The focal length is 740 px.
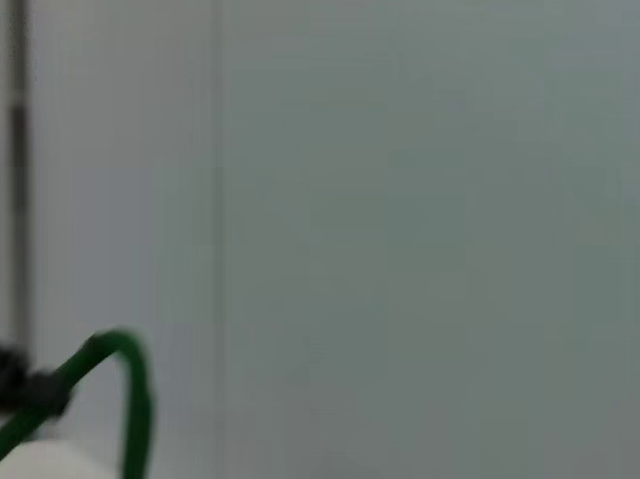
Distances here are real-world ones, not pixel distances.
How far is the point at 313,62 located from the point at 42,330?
58.2cm

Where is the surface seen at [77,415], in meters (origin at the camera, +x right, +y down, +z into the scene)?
(-0.291, 0.210, 0.895)

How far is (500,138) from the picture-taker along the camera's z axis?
1.449 feet

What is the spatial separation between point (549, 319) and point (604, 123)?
0.114 meters

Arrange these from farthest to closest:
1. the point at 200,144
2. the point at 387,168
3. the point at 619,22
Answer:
the point at 200,144, the point at 387,168, the point at 619,22

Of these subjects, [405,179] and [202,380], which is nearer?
[405,179]

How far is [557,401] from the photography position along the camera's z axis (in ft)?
1.397

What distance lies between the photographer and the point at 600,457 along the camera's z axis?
410 millimetres

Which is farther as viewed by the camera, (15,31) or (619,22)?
(15,31)

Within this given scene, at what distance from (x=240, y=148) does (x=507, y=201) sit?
26.6 centimetres

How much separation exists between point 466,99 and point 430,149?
40mm

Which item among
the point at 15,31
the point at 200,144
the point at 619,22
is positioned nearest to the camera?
the point at 619,22

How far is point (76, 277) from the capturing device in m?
0.873

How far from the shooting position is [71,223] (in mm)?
873

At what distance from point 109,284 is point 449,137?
0.483 metres

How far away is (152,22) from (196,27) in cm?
7.7

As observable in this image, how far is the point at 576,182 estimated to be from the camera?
0.409 meters

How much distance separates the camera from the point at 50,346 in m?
0.937

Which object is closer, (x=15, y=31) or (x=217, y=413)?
(x=217, y=413)

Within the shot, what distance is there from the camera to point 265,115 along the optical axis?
23.73 inches

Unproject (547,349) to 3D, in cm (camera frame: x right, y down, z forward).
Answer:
(13.1, 6.3, 42.8)

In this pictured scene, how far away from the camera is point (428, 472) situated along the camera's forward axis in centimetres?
49.9

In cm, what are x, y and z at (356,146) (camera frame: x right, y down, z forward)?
(2.6, -6.7, 52.9)
